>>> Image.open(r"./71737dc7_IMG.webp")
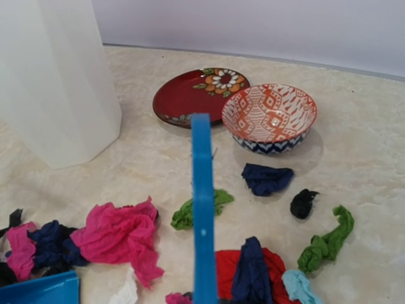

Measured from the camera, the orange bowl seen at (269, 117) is 44.5 cm away.
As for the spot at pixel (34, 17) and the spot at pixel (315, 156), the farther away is the spot at pixel (315, 156).
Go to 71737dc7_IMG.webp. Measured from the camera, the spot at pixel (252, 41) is 61.7 cm away.
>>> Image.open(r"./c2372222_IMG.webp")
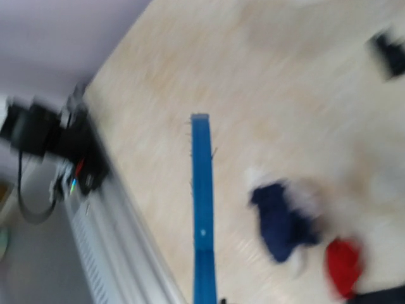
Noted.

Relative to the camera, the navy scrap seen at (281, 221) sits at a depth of 24.2 cm.
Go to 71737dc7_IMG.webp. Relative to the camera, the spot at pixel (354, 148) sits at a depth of 39.5 cm.
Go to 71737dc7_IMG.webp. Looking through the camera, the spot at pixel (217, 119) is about 46.2 cm away.
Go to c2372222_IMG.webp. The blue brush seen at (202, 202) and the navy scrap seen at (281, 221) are 13.7 cm apart.
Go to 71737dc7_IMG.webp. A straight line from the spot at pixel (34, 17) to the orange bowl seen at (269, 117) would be 32.2 cm long.
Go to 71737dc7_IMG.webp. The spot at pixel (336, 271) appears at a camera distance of 28.9 cm.
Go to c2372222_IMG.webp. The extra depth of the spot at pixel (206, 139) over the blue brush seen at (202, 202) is 2.1 cm.
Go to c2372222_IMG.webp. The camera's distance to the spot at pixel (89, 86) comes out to 66.4 cm.
